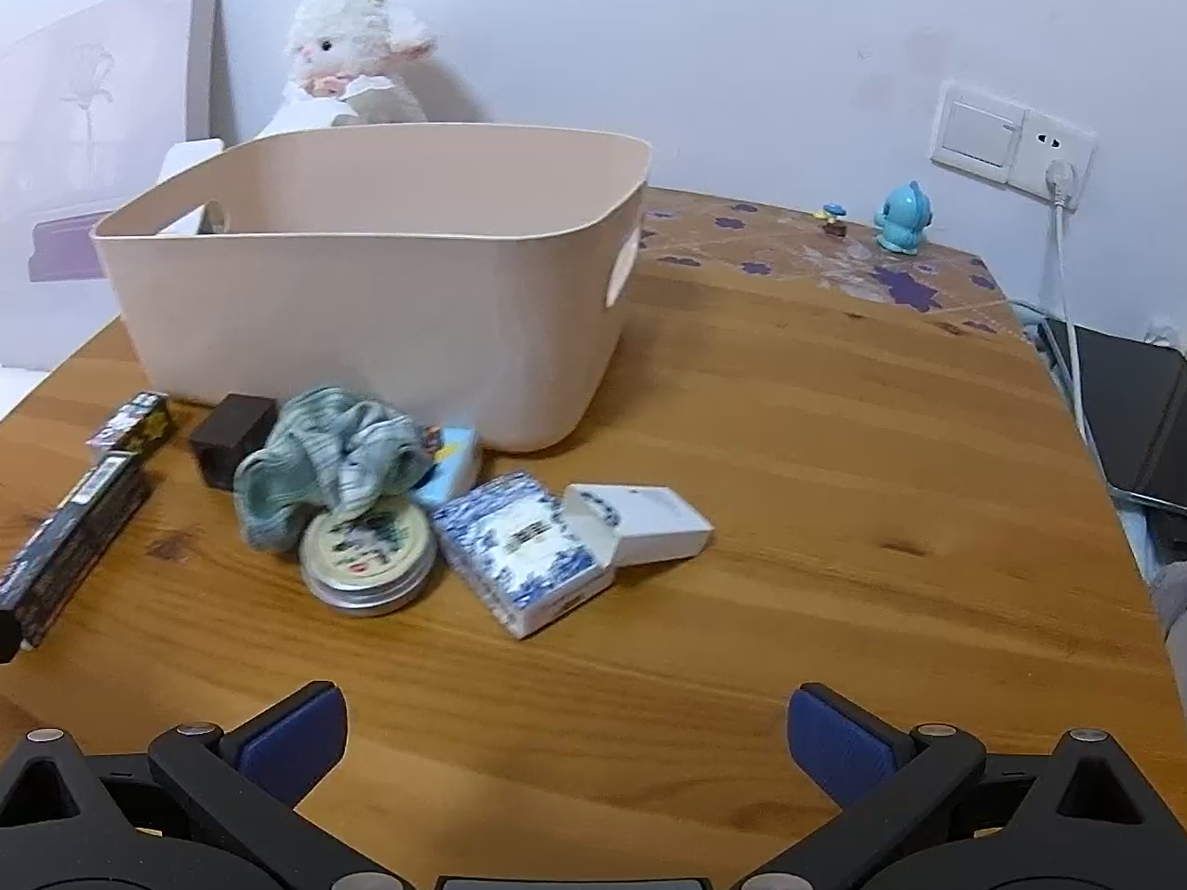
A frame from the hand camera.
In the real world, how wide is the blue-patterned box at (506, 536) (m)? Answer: I'd put it at 0.045m.
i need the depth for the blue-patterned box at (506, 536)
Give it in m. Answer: Roughly 0.273m from the viewpoint.
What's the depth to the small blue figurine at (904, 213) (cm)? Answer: 54.8cm or so.
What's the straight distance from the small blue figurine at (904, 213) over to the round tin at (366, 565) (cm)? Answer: Best guess: 57.2cm.
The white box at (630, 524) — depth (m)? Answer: Maybe 0.266m.
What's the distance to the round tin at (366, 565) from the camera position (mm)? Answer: About 264mm.
